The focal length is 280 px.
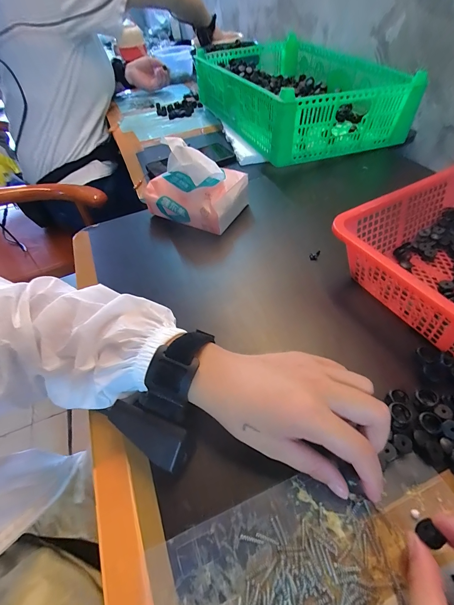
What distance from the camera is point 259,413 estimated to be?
7.80 inches

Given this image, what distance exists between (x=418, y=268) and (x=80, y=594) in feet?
1.66

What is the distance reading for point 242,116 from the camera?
60.0 cm

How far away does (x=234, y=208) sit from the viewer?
0.42 metres

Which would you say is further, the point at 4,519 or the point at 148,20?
the point at 148,20

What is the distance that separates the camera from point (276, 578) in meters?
0.18

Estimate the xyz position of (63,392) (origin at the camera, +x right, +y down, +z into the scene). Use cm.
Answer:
(-14.4, 7.9, 24.9)

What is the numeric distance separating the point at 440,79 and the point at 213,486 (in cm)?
77.0

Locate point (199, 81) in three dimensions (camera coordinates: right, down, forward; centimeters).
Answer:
(-7.1, -57.3, 73.7)

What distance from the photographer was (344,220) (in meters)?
0.30

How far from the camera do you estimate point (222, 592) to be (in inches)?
7.10

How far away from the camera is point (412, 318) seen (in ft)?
0.92

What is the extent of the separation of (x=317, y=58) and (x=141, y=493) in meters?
0.94

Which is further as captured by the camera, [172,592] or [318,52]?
[318,52]

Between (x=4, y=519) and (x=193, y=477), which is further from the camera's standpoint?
(x=4, y=519)

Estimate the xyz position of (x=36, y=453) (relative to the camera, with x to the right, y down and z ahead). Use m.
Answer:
(-0.233, 0.184, 0.346)

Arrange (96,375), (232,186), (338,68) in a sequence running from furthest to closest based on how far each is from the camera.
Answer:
1. (338,68)
2. (232,186)
3. (96,375)

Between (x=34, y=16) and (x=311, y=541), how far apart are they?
91.3 centimetres

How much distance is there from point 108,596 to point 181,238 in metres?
0.38

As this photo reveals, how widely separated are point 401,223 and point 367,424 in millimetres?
263

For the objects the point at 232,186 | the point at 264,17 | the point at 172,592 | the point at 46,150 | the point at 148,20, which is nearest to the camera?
the point at 172,592

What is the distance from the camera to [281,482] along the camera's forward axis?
0.22 m

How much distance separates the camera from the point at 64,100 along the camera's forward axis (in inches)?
28.85
